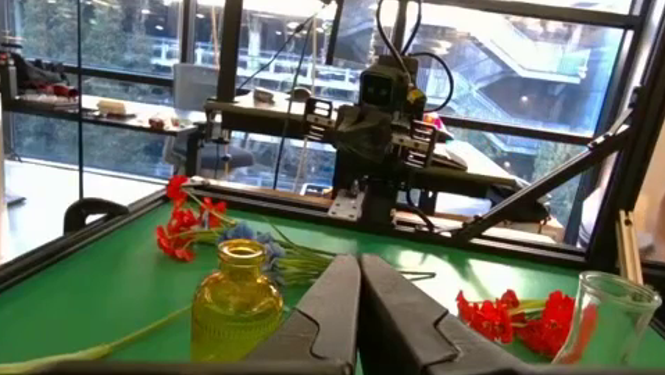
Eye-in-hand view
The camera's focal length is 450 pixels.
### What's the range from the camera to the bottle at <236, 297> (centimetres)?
I'd estimate 30.8 centimetres.

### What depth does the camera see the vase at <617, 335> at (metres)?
I'd estimate 0.297 metres.

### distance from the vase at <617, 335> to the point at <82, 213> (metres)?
About 0.642 metres, straight-line.

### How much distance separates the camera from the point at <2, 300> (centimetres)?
Roughly 43.5 centimetres.

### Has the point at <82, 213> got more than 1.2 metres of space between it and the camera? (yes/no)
No.

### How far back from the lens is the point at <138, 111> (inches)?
93.7 inches.

